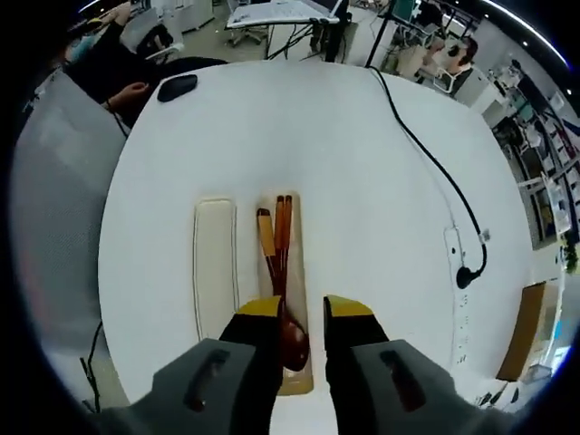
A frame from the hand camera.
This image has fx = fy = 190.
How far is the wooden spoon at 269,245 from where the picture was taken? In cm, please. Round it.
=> 20 cm.
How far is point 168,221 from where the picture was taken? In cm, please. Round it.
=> 21 cm.
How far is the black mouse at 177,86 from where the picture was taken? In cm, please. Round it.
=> 28 cm.
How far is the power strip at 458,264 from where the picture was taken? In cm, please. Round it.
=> 23 cm.
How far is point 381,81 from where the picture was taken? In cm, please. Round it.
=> 38 cm.
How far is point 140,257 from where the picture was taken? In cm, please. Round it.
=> 19 cm.
